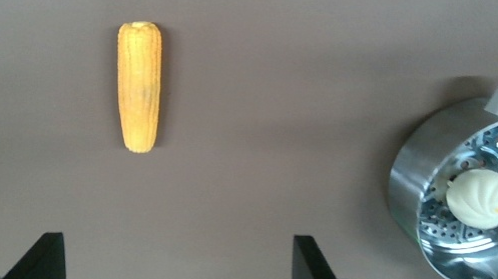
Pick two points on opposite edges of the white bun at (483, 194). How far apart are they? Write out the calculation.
True size ≈ 7.6 cm
Opposite edges: (469, 224), (495, 172)
Size in the image = √((495 − 469)² + (224 − 172)²) = 58 px
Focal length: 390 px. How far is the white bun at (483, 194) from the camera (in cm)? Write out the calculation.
Depth = focal length × true size / size in the image = 390 × 7.6 / 58 = 51.1 cm
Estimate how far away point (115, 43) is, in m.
0.47
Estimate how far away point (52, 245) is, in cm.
13.7
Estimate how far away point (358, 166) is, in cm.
52.3
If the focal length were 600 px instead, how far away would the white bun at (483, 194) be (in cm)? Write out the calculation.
Depth = focal length × true size / size in the image = 600 × 7.6 / 58 = 78.6 cm
